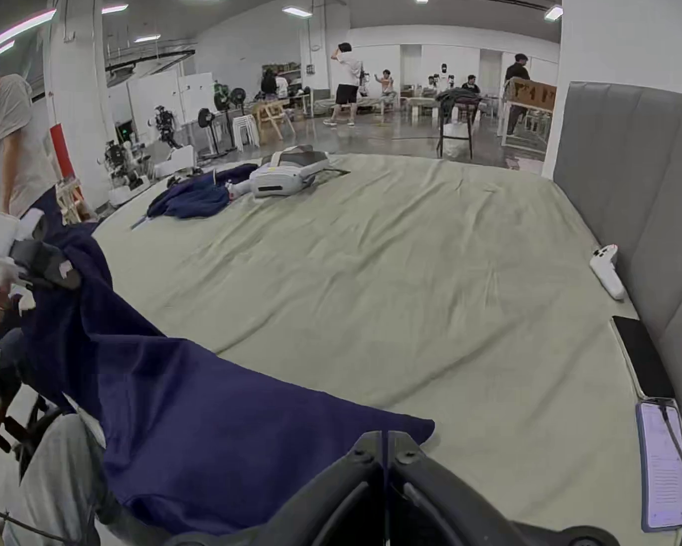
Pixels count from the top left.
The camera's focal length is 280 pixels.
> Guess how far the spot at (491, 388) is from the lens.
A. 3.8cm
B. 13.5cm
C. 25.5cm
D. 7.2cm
C. 25.5cm
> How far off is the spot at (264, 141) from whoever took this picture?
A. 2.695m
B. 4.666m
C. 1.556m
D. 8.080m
B. 4.666m
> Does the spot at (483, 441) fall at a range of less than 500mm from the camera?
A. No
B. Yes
B. Yes
